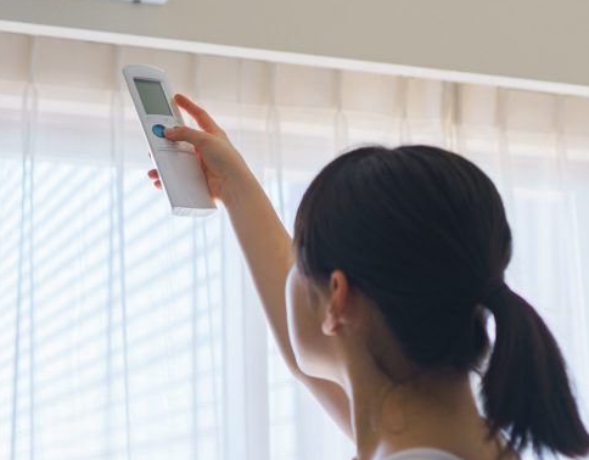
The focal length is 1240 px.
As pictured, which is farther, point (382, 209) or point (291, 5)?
point (291, 5)

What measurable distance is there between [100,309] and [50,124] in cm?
35

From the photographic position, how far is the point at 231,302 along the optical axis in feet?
7.56

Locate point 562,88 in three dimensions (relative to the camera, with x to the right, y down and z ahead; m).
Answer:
(0.54, -0.29, 2.53)

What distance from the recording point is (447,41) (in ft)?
7.83

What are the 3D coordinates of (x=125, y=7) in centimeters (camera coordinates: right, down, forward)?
(-29, -38, 210)

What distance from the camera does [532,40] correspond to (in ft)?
8.14

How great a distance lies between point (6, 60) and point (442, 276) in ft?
4.70

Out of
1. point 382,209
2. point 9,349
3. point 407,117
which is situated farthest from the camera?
point 407,117

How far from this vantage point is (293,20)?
2252mm

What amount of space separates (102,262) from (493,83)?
0.85 meters

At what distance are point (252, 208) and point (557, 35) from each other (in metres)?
1.30

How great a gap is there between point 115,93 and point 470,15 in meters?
0.71

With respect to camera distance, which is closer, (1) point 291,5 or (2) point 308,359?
(2) point 308,359

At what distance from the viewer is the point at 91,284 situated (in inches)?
85.4

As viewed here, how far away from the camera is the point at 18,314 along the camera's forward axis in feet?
6.90

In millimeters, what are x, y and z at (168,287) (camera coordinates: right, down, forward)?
(-227, 104, 2232)

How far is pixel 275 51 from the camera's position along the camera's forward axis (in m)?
2.23

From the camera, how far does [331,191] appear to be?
1004mm

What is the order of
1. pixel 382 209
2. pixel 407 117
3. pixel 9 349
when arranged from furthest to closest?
pixel 407 117
pixel 9 349
pixel 382 209

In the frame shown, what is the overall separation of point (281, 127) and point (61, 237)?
1.70ft

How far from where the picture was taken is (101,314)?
2165 mm
